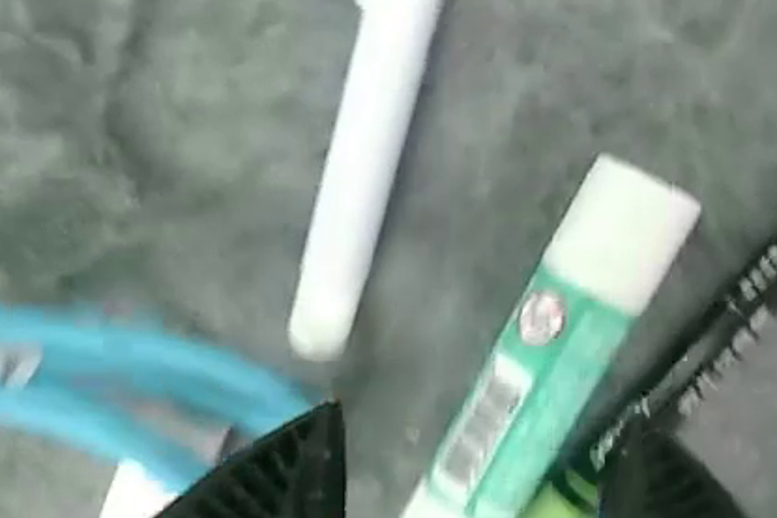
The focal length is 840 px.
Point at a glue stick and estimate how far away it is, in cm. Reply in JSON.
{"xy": [620, 234], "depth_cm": 14.4}
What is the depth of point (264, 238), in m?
0.161
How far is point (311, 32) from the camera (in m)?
0.151
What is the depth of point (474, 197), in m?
0.157
